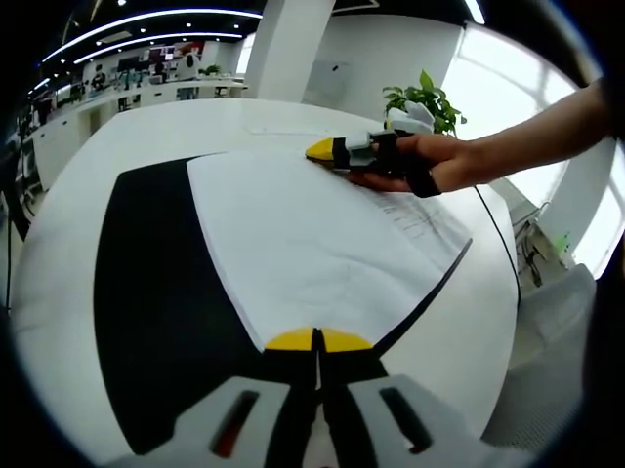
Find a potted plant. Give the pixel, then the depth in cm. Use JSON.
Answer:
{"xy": [422, 97], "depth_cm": 65.8}

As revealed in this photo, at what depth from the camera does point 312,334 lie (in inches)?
3.94

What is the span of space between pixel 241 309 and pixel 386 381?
9.5 centimetres

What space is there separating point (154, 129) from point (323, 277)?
0.497 m

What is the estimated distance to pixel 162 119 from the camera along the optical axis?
1.260ft

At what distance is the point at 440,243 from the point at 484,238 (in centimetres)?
23.3

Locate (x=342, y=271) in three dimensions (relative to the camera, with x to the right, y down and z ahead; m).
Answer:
(0.022, 0.030, 0.163)

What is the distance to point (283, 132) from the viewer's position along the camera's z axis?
0.432 meters

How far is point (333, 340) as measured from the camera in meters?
0.095

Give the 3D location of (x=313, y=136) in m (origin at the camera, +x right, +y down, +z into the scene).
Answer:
(-0.003, -0.235, 0.460)

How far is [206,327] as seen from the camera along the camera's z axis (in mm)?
105

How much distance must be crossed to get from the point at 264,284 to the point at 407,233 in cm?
17.2

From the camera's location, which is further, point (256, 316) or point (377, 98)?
point (377, 98)

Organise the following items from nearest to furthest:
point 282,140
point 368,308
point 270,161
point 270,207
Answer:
point 368,308 → point 270,207 → point 270,161 → point 282,140

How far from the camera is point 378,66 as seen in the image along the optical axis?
2040mm

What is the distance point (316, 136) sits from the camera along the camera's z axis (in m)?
0.472

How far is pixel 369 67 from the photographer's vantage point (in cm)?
213.1

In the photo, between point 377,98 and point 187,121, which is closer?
point 187,121
